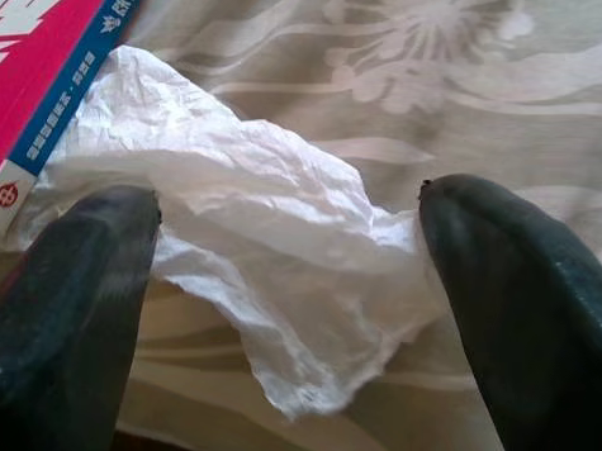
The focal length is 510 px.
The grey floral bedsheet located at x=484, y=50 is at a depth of 124 millimeters.
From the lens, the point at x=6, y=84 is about 119 millimeters away.
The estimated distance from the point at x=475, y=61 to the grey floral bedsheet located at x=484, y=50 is 4 millimeters.
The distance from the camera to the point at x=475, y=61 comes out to 123 millimeters.
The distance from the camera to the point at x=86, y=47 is 125 millimeters.
